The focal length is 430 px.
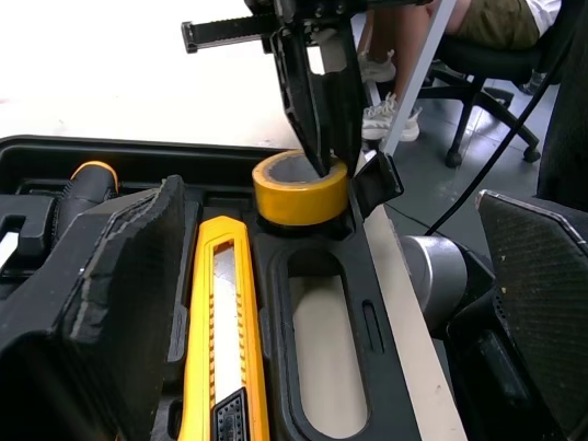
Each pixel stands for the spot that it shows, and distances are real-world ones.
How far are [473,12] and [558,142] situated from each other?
1.036 m

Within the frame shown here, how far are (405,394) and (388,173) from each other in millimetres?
103

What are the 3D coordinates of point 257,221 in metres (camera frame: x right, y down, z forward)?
(-0.019, 0.001, 0.228)

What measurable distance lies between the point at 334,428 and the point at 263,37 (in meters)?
0.190

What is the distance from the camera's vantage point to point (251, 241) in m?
0.217

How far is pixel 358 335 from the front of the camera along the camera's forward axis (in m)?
0.170

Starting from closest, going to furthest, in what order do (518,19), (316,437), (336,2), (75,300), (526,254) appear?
(75,300)
(526,254)
(316,437)
(336,2)
(518,19)

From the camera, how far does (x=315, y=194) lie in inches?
7.96

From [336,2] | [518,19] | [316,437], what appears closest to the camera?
[316,437]

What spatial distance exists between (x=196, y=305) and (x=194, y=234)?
0.041 meters

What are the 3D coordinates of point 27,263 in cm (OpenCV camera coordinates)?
(-11.9, 1.9, 19.3)

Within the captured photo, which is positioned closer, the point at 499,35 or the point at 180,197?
the point at 180,197

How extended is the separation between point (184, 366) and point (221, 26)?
158mm

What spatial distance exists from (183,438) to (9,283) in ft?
0.342

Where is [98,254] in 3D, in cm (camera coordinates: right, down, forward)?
(-2.8, 0.5, 6.2)

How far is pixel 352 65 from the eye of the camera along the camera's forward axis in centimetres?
20.5

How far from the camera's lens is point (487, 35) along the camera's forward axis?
1.121 meters

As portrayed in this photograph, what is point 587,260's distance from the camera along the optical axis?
64 millimetres

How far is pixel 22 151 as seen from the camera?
0.228 metres

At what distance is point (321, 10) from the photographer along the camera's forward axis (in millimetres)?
193

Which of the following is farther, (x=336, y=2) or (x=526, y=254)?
(x=336, y=2)

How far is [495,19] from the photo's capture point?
1096mm

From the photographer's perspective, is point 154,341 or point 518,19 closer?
point 154,341
